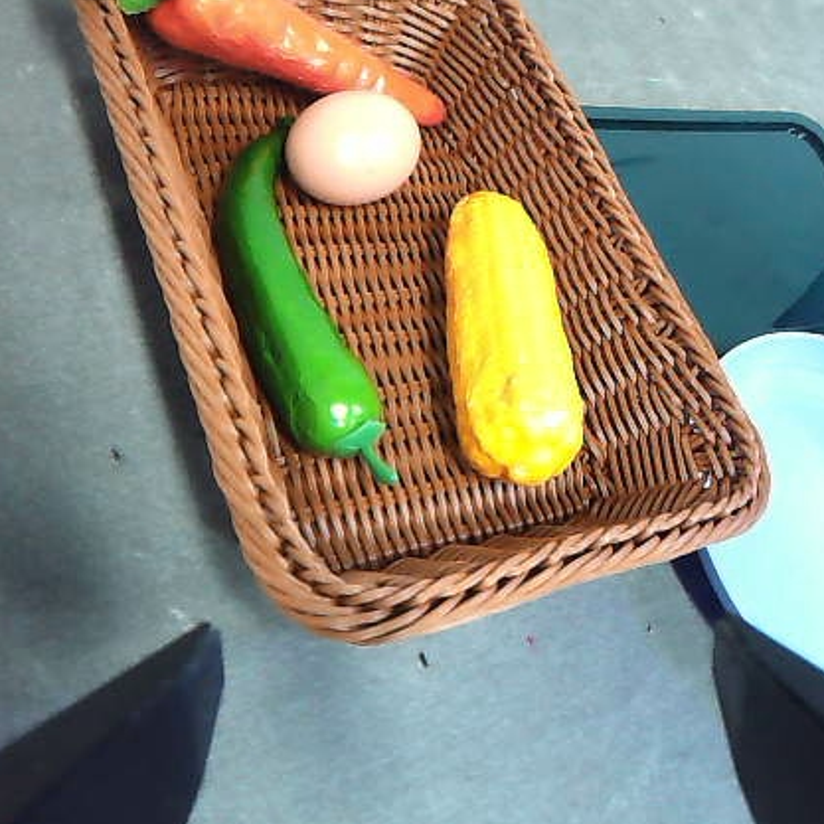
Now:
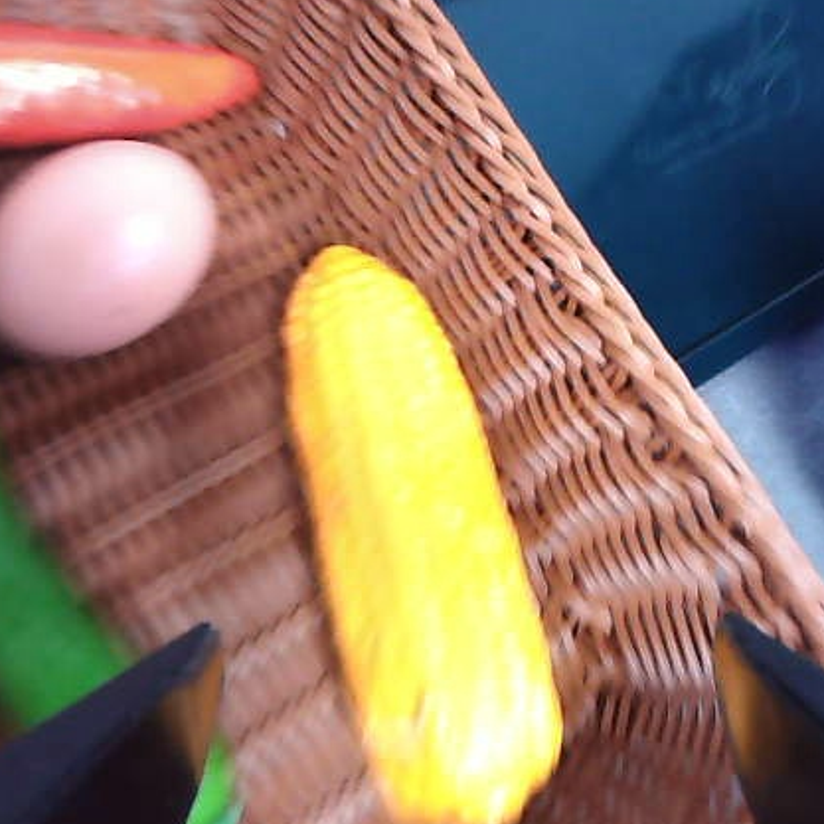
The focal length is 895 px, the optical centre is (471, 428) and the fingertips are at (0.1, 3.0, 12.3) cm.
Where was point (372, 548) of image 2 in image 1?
[492, 314]
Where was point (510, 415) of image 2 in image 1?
[574, 308]
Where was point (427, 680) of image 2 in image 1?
[515, 372]
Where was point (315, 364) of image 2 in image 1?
[469, 227]
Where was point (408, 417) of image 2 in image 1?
[521, 260]
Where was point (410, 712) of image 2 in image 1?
[501, 388]
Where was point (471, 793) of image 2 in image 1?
[530, 441]
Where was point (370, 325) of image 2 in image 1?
[506, 216]
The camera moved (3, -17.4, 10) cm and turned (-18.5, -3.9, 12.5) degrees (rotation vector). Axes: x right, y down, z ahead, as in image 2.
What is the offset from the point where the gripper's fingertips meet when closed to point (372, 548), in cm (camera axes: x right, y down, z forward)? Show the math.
Same point in image 1: (492, 314)
Lens distortion: small
With the camera's turn undone = (492, 314) rotated by (18.5, 3.9, -12.5) degrees = (497, -12)
Shift in y = -12 - 548 = -560 px
Pixels from centre = -12 - 428 = -440 px
Depth = (focal length * move down - pixels from centre * move ahead) / shift = (895 * (-17.4) - (-440) * 10) / (-560) = (-15573 - (-4400)) / (-560) = -11173 / (-560) = 20.0 cm
Right of the camera = (x - centre x) * depth / focal length = (372 - 471) * 20.0 / 895 = -2.2 cm
Down from the camera = (y - centre y) * depth / focal length = (548 - 428) * 20.0 / 895 = 2.7 cm
Offset = (right, down, depth) - fingertips = (-2.2, 2.7, 20.0) - (0.1, 3.0, 12.3) = (-2.3, -0.3, 7.7) cm
Between the fingers? no
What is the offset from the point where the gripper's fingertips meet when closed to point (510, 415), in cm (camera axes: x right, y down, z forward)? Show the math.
Same point in image 1: (574, 308)
Lens distortion: small
With the camera's turn undone = (574, 308) rotated by (18.5, 3.9, -12.5) degrees = (585, -42)
Shift in y = -42 - 415 = -457 px
Pixels from centre = -42 - 428 = -470 px
Depth = (focal length * move down - pixels from centre * move ahead) / shift = (895 * (-17.4) - (-470) * 10) / (-457) = (-15573 - (-4700)) / (-457) = -10873 / (-457) = 23.8 cm
Right of the camera = (x - centre x) * depth / focal length = (510 - 471) * 23.8 / 895 = 1.0 cm
Down from the camera = (y - centre y) * depth / focal length = (415 - 428) * 23.8 / 895 = -0.3 cm
Offset = (right, down, depth) - fingertips = (1.0, -0.3, 23.8) - (0.1, 3.0, 12.3) = (0.9, -3.3, 11.5) cm
Between the fingers? no
